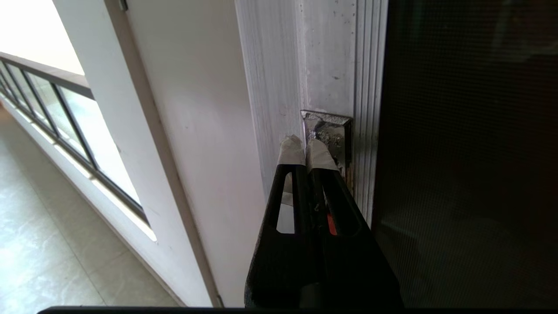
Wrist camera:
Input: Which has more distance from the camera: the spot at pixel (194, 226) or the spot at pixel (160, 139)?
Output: The spot at pixel (194, 226).
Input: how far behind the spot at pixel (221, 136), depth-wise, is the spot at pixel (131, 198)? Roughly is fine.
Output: About 43 in.
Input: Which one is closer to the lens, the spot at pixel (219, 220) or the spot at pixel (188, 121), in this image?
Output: The spot at pixel (188, 121).
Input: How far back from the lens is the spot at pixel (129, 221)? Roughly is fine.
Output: About 63 in.
